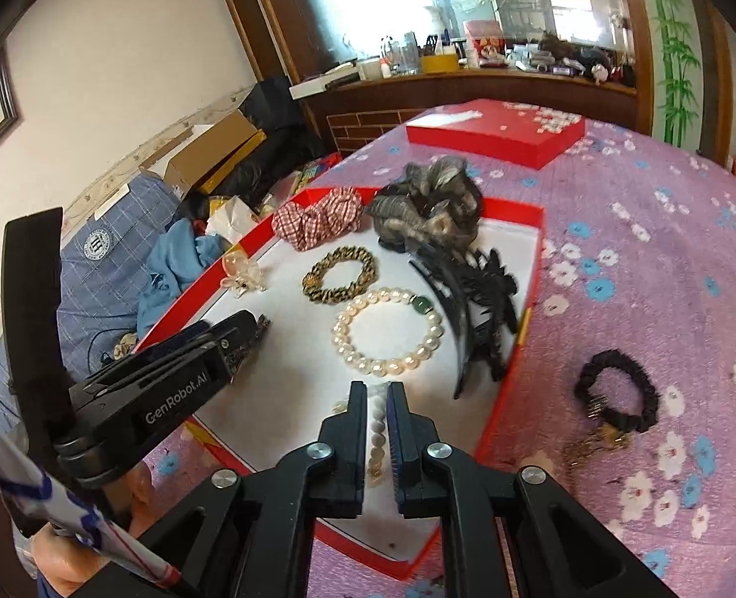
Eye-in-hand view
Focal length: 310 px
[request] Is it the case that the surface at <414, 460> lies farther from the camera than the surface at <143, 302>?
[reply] No.
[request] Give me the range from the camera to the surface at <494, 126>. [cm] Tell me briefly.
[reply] Depth: 36.3 centimeters.
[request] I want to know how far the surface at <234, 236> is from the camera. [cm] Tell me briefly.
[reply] Its depth is about 82.0 centimeters.
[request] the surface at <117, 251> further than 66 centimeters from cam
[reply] Yes.
